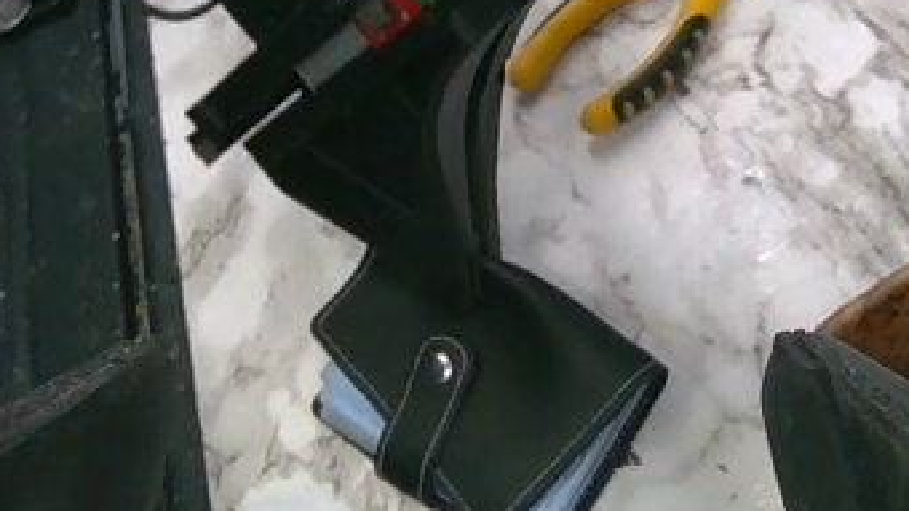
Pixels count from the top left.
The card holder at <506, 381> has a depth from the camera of 32.5 cm.
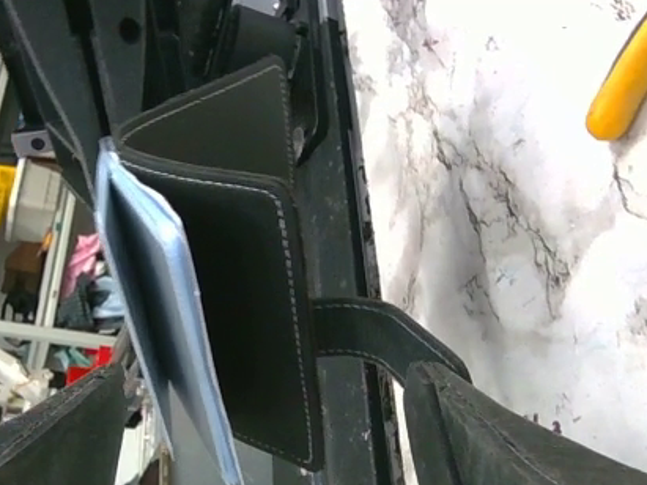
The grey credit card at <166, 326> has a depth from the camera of 17.8 cm.
